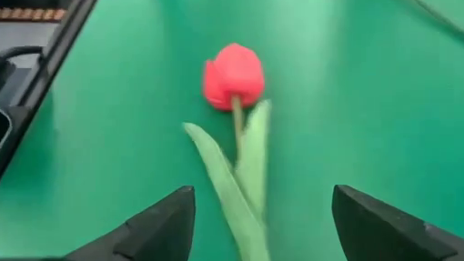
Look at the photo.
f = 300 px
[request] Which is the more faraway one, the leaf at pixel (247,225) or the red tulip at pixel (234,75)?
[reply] Probably the red tulip.
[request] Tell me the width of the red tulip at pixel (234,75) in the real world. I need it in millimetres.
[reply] About 37 mm, judging by the image.
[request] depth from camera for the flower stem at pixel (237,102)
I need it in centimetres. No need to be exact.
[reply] It's roughly 18 cm from the lens.
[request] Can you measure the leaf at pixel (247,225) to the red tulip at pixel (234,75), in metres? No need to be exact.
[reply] Roughly 0.09 m.
